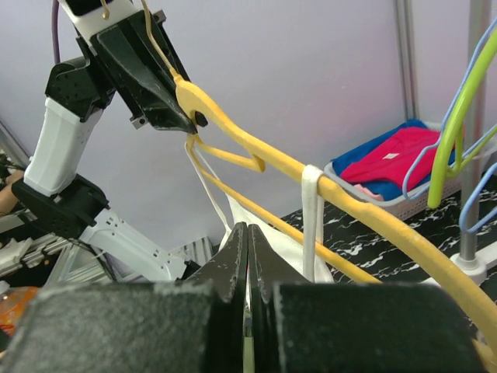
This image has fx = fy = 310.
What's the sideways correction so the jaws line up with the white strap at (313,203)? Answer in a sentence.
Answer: Centering the tool tip on the white strap at (313,203) calls for a sideways translation of 1.1 in right.
